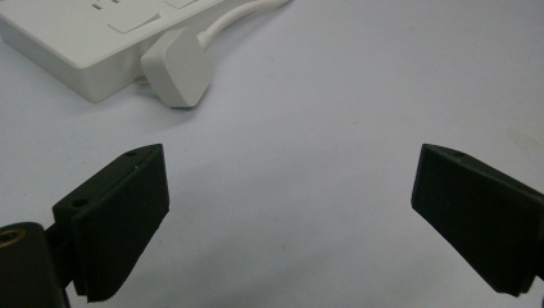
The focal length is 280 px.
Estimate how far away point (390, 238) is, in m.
0.139
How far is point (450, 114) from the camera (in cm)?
20.5
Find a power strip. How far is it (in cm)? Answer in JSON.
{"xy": [85, 37], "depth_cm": 15.4}
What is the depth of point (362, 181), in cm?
15.7
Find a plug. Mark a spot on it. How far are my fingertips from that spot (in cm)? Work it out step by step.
Where the fingertips would meet: at (296, 159), depth: about 11.2 cm
Plug: at (176, 64), depth: about 14.6 cm
Ahead = object depth - fingertip depth = 14.6 - 11.2 = 3.4 cm
Right of the fingertips: about -6.0 cm
Down from the fingertips: about -4.9 cm
Straight-line distance = sqrt(ahead^2 + right^2 + down^2) = sqrt(3.4^2 + (-6.0)^2 + (-4.9)^2) = 8.5 cm
